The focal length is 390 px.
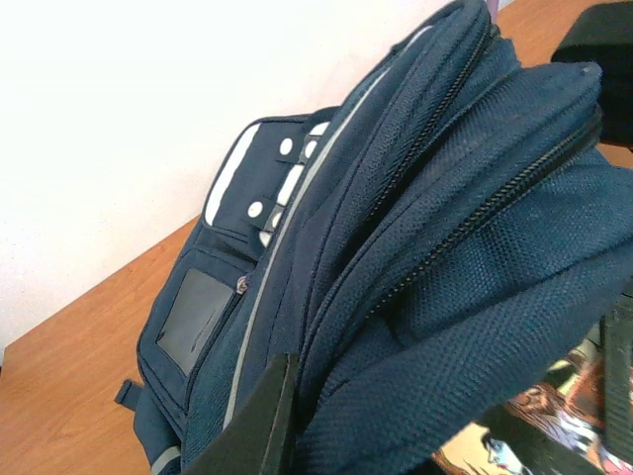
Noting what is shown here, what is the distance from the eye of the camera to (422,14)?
1.746ft

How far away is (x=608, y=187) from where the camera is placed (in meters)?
0.094

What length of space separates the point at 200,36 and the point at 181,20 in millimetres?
24

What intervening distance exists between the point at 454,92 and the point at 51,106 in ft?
1.483

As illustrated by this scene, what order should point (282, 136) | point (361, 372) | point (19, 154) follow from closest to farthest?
point (361, 372) < point (282, 136) < point (19, 154)

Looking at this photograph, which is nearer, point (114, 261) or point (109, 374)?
point (109, 374)

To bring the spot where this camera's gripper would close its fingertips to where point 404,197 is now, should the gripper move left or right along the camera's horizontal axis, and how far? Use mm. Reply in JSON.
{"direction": "right", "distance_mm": 23}

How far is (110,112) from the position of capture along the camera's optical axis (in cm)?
43.9

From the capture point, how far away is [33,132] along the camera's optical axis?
1.371ft

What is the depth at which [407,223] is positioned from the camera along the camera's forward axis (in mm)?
89

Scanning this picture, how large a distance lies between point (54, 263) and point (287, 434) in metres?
0.588

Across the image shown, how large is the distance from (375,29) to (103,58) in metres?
0.337

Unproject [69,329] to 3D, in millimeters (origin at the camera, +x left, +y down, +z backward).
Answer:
(349, 128, -550)

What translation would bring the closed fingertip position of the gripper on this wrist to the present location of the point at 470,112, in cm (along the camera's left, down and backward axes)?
(-4.2, -6.9, -0.8)

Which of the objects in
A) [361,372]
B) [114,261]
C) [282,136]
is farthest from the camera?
[114,261]

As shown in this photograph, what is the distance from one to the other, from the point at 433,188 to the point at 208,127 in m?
0.461

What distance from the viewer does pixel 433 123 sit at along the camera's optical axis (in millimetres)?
104

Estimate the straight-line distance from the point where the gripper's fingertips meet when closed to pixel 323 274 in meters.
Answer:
0.026

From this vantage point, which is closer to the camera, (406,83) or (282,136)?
(406,83)

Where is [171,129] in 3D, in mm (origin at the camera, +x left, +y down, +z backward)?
(177, -138, -482)

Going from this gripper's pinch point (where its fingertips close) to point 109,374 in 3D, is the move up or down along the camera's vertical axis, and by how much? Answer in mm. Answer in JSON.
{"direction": "down", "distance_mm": 132}

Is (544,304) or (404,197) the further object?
(404,197)

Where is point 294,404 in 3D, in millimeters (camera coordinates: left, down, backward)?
(3, 30, -71)

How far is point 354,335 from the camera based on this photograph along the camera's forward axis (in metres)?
0.086

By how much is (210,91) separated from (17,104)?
0.656 ft

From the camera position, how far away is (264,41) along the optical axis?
464 millimetres

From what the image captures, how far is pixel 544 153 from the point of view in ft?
0.299
